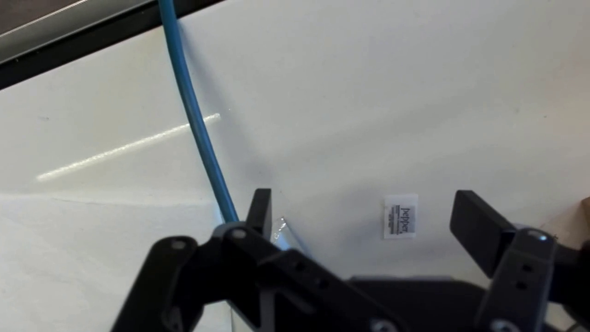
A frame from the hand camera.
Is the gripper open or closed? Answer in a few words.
The gripper is open.
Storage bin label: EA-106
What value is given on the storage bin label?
The storage bin label gives the value EA-106.
How far from the camera would you say the desk located at column 415, row 115 is? Give it in inches.
9.2
distance camera the surface at column 502, row 26
Give it in inches.
8.3
How do the surface at column 449, row 140 and the surface at column 193, row 252 compare, which is closer to the camera?
surface at column 193, row 252
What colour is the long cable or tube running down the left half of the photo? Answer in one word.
Blue
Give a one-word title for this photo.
Gripper
